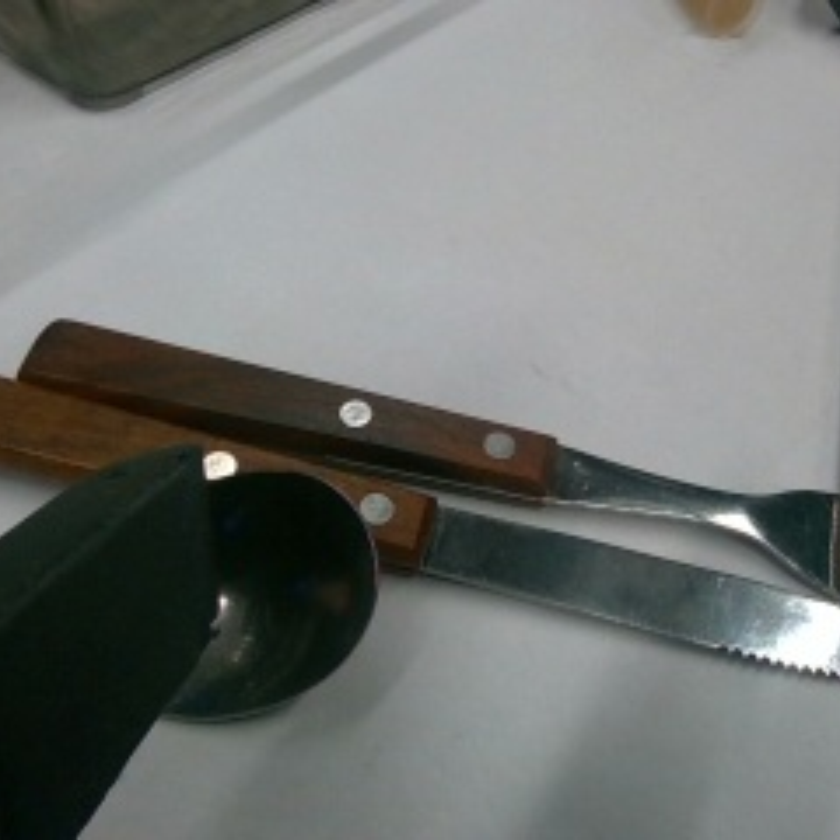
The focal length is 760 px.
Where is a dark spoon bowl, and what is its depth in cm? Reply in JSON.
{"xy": [278, 596], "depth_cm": 11.5}
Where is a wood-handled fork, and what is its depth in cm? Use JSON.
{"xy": [463, 446], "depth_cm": 13.8}
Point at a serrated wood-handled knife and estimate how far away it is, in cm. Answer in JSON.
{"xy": [673, 603], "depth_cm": 13.1}
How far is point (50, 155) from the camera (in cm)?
18.0
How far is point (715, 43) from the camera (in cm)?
25.9
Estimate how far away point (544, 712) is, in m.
0.12
